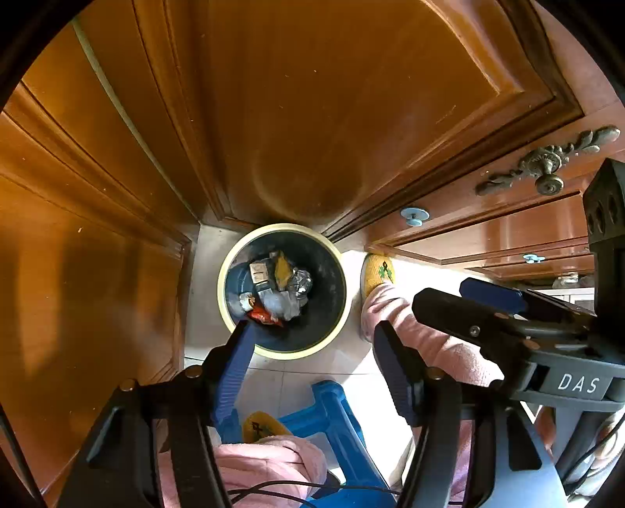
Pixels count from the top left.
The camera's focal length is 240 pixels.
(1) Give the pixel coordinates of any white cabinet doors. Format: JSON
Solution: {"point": null}
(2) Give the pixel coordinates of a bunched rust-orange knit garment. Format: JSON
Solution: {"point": null}
(3) is pixel (465, 125) closer than 200 mm to the camera
Format: JSON
Solution: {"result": true}
(4) Say how far pixel (149, 254) is from the knitted slippers located at (377, 271). Measure in mm. Format: JSON
Solution: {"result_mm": 564}
(5) Say whether the plastic stool is located less than 800 mm from the camera that shot this. Format: JSON
Solution: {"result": true}
(6) Quick one: depth of pixel (206, 212)? Measure in mm. Format: JSON
Solution: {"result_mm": 460}
(7) please estimate depth for the carved wooden cabinet doors located at (312, 117)
Measure in mm. Format: JSON
Solution: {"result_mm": 153}
